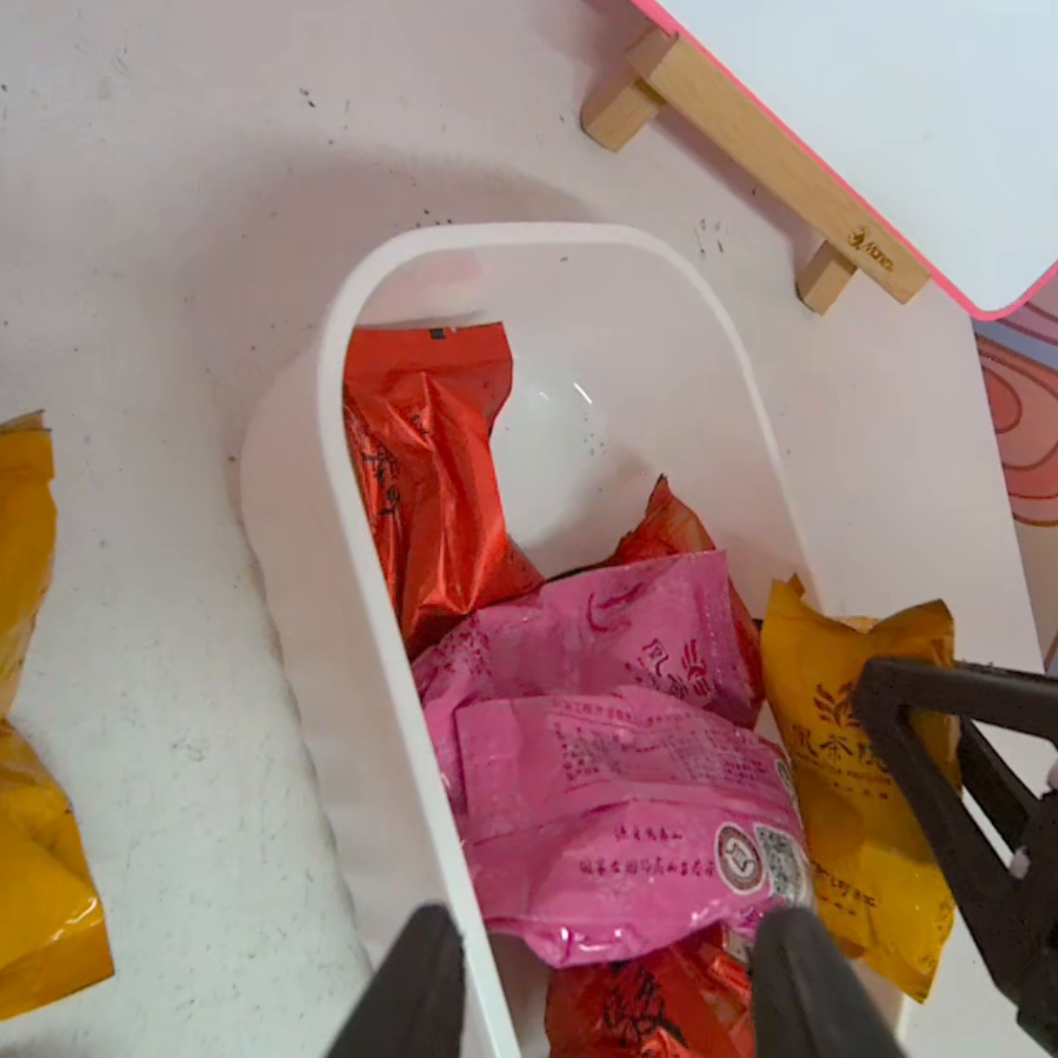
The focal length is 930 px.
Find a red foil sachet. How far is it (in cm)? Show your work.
Pixel: (422, 377)
Opposite edges: (419, 330), (459, 619)
Apparent size = √((459 - 419)² + (619 - 330)²) = 292 px
Real size ≈ 7.4 cm
Distance from the camera = focal length × real size / apparent size = 930 × 7.4 / 292 = 23.6 cm
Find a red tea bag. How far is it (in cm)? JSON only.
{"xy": [669, 533], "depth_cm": 30.2}
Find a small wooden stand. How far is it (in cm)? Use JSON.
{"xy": [679, 79], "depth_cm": 34.7}
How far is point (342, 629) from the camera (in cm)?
19.5
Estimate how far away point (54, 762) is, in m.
0.194
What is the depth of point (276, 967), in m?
0.215
